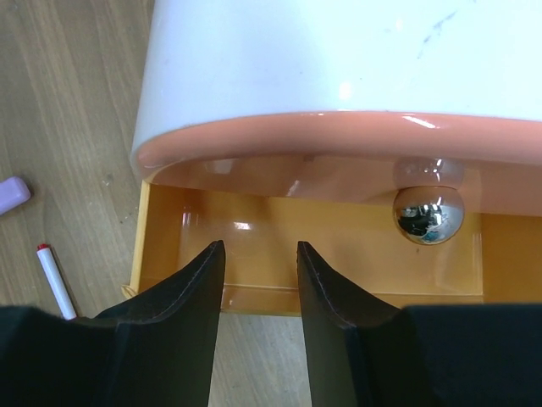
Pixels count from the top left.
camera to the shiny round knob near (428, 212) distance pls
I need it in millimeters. 107 mm
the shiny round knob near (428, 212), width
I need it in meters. 0.022 m
